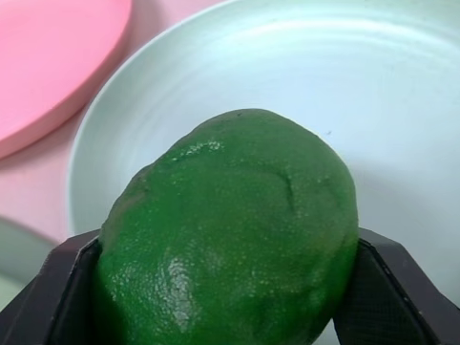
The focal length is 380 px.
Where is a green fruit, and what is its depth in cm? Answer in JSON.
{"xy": [229, 239], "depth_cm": 6.7}
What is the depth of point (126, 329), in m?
0.068
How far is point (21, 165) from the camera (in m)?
0.200
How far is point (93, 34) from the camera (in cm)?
23.8
